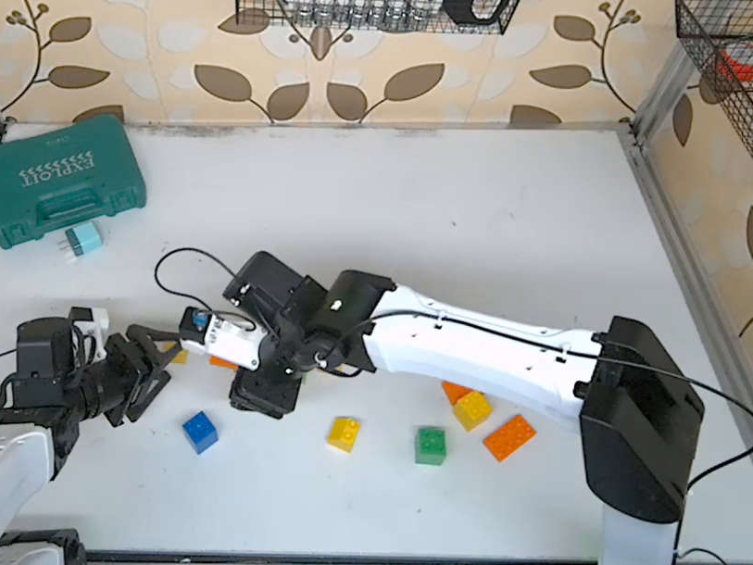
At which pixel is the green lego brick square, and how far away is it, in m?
(431, 445), 0.839 m
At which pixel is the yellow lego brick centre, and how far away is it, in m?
(343, 433), 0.859 m
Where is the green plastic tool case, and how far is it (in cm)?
(34, 187), 108.5 cm
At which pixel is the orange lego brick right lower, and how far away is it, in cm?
(514, 434), 87.3 cm
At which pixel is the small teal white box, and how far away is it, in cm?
(84, 240), 105.0 cm
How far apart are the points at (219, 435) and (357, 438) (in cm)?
17.8
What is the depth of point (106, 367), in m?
0.79
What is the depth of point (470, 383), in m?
0.54
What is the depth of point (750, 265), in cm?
100.3
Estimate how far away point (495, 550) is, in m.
0.80
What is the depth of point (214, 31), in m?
1.11
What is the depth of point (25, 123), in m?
1.25
